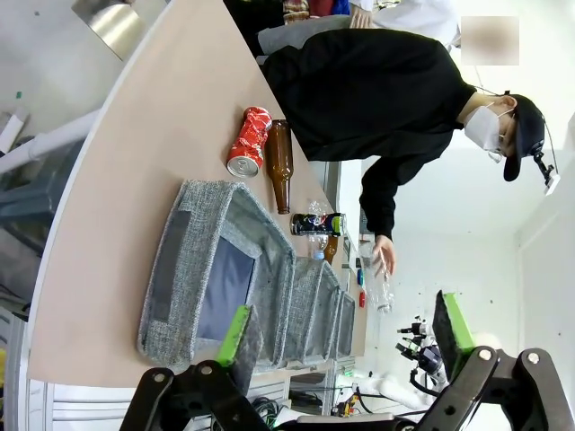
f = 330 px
Input: Could you estimate how far the surface at (469, 176) is from the camera?
Output: 290.0cm
Input: What's the range from the camera to the surface at (368, 384)?
Output: 204.1cm
Input: depth from camera for the surface at (349, 78)
Output: 81.2cm
Input: Hey, which is nearer the camera, the surface at (195, 121) or the surface at (40, 46)?
Output: the surface at (195, 121)
